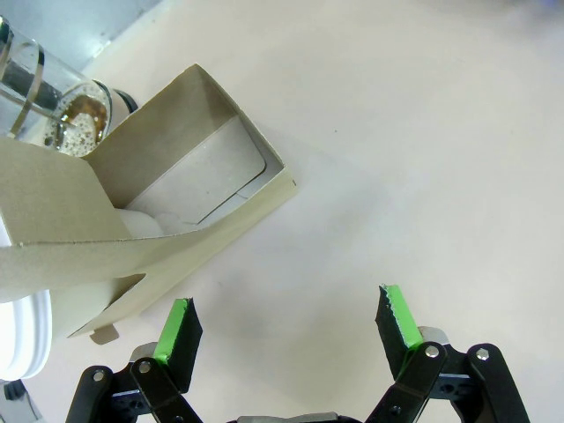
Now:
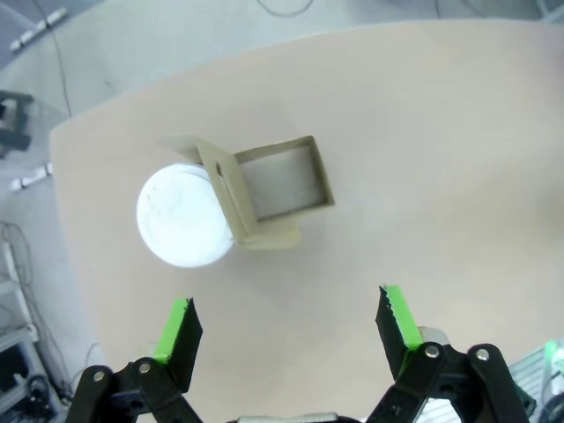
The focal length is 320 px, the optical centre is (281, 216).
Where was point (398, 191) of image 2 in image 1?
[412, 126]
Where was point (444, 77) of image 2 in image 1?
out of view
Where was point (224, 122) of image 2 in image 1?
hidden
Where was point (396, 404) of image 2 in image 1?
on the gripper
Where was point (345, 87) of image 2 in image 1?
[265, 21]
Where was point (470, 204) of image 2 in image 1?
[522, 106]
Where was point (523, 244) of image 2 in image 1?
out of view
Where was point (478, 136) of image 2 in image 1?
[481, 13]
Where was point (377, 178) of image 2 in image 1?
[369, 119]
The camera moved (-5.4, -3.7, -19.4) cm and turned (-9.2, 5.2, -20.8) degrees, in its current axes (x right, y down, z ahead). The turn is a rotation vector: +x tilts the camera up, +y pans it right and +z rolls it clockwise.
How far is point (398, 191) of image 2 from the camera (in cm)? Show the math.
Same point in image 1: (412, 126)
Lens distortion: too large to triangulate
Depth ≈ 42.9 cm
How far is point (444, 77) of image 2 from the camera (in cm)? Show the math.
Same point in image 1: out of view, so can't triangulate
Depth ≈ 41.5 cm
